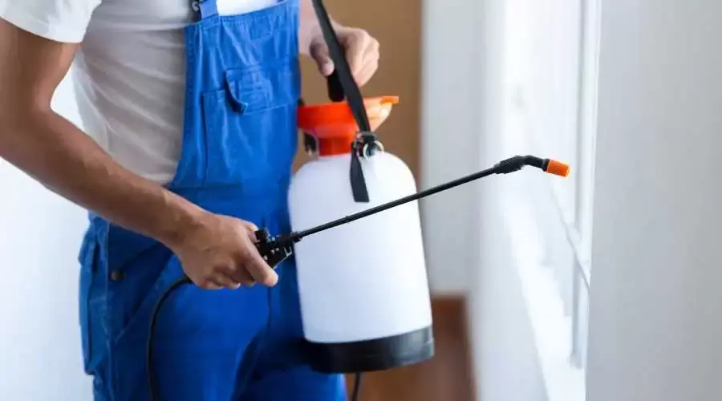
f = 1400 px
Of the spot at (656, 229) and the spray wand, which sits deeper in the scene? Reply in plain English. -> It would be the spray wand.
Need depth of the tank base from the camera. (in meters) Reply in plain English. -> Its depth is about 2.24 m.
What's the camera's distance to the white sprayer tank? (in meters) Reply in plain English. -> It's 2.26 m away.
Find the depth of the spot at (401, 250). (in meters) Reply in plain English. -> Looks like 2.29 m.
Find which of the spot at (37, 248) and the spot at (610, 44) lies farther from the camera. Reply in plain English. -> The farther one is the spot at (37, 248).
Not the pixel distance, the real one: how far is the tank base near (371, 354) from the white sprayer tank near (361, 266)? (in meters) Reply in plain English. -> The distance is about 0.14 m.
